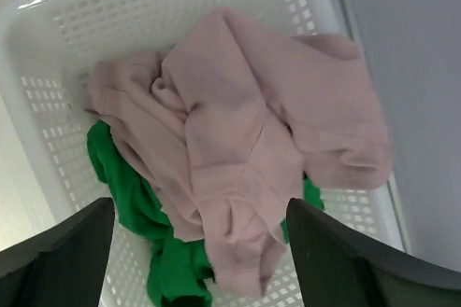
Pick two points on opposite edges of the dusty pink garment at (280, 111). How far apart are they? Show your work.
Physical size ≈ 21.1 cm
Edge pixels: (157, 195), (362, 57)
Size in pixels = sqrt((362 - 157)^2 + (195 - 57)^2) = 247 px
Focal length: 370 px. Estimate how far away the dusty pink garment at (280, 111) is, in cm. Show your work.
Distance from the camera = focal length * physical size / size in pixels = 370 * 21.1 / 247 = 31.6 cm
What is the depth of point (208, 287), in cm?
37.1
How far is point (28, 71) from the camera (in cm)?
27.8
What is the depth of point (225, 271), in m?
0.353
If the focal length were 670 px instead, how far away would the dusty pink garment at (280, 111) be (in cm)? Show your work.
Distance from the camera = focal length * physical size / size in pixels = 670 * 21.1 / 247 = 57.2 cm
